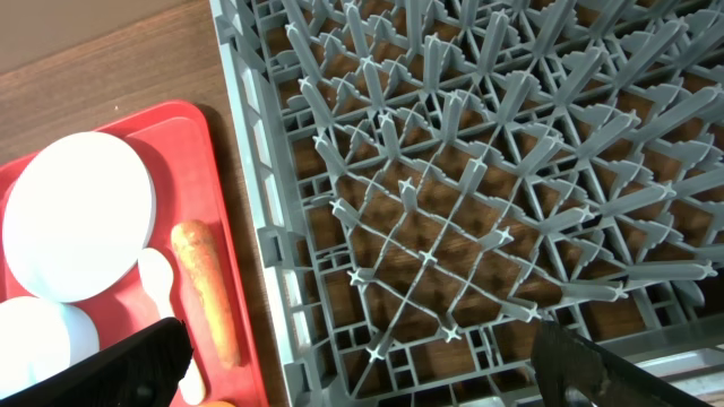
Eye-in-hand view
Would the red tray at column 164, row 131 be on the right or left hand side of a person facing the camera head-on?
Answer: Right.
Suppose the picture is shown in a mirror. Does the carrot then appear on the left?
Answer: No.
